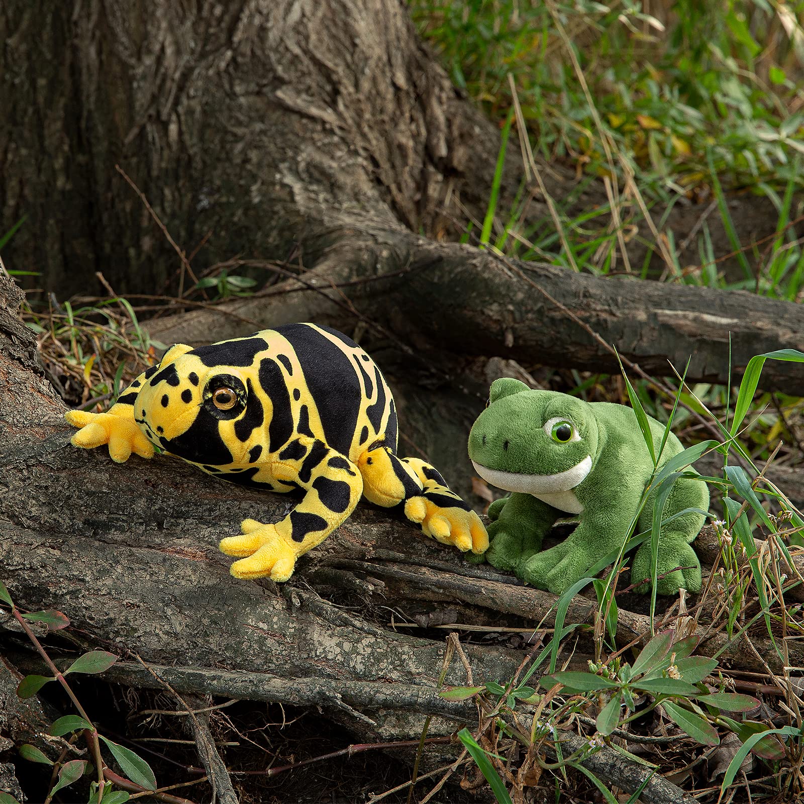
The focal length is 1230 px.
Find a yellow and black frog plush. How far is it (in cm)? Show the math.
Pixel: (282, 436)
Edges: (73, 411), (485, 530)
Size in the image = √((485 − 73)² + (530 − 411)²) = 429 px
Physical size ≈ 25.5 cm
Depth = focal length × physical size / size in the image = 1230 × 25.5 / 429 = 73.1 cm
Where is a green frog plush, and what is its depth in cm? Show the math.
Pixel: (580, 486)
Edges: (475, 421), (700, 569)
Size in the image = √((700 − 475)² + (569 − 421)²) = 269 px
Physical size ≈ 16.3 cm
Depth = focal length × physical size / size in the image = 1230 × 16.3 / 269 = 74.5 cm
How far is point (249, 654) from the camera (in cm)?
71.0
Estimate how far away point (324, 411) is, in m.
0.74
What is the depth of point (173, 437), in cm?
70.2
